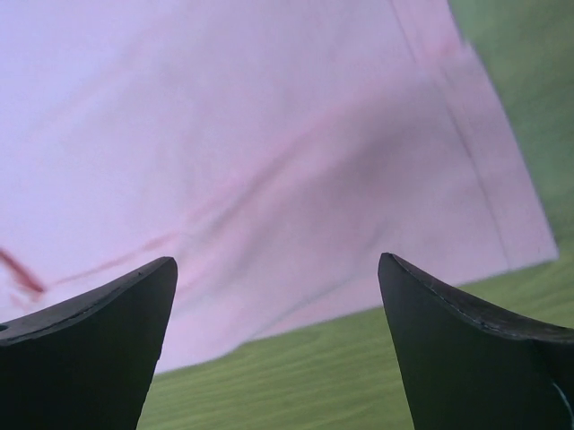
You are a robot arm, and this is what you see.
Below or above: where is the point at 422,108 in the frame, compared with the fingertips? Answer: Above
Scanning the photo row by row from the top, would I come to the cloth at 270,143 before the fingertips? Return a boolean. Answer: True
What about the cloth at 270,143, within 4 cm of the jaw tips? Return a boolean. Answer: False
